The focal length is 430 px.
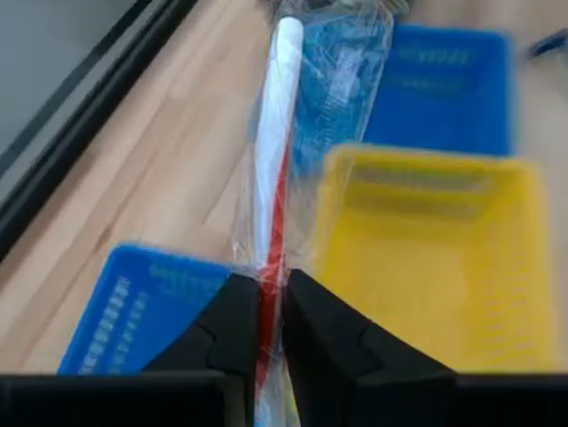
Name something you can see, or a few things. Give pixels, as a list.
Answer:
- clear wrapper (288, 93)

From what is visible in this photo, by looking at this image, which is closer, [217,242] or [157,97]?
[217,242]

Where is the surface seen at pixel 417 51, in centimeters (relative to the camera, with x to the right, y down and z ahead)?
(9.5, -11.7, 32.6)

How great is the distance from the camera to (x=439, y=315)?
273 millimetres

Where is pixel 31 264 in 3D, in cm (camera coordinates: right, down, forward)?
(-18.8, 3.8, 30.1)

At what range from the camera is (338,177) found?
0.875 feet

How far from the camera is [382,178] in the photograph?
10.89 inches

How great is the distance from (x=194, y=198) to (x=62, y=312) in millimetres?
124

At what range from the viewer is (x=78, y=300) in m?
0.287

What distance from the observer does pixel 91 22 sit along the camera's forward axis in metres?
1.734

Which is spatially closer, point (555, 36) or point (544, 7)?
point (555, 36)

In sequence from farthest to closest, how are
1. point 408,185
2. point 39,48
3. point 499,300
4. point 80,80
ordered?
point 39,48
point 80,80
point 408,185
point 499,300

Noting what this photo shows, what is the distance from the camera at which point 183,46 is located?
40.8cm

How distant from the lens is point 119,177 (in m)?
0.336

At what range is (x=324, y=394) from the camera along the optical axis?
7.0 centimetres

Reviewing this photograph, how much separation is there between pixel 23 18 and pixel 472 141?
2.108 m

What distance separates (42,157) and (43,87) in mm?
1502

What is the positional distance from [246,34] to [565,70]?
26.5 centimetres
